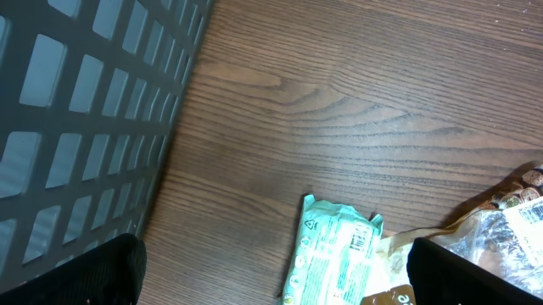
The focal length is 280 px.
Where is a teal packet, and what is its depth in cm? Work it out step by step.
Pixel: (338, 237)
Endpoints: (295, 249), (370, 267)
Apparent span = sqrt((370 - 295)**2 + (267 - 249)**2) = 77 px
Actual span ~ 7.2 cm
Distance from the camera = focal length * actual span / apparent span = 280 * 7.2 / 77 = 26.2 cm
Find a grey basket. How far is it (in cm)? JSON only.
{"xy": [98, 55], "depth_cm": 13.0}
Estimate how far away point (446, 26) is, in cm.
26.8
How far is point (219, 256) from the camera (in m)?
0.290
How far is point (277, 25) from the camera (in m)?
0.280
